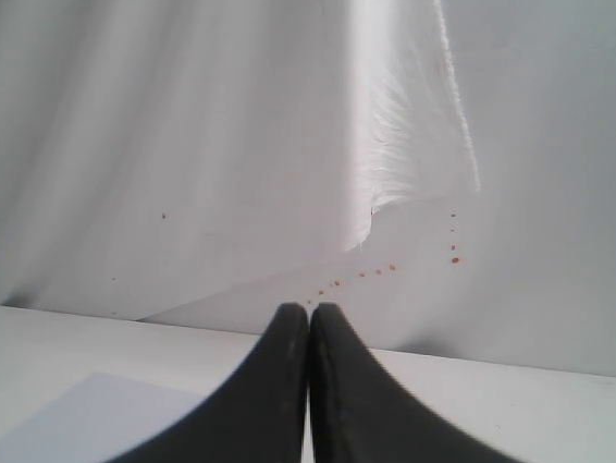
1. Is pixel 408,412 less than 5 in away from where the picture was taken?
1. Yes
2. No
1
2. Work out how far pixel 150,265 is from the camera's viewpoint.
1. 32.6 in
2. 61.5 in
1
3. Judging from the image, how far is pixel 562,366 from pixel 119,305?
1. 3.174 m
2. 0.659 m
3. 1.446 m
2
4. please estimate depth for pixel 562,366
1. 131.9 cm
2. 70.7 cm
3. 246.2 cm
2
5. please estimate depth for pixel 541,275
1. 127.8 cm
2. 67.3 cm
2
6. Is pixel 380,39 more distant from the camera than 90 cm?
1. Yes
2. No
2
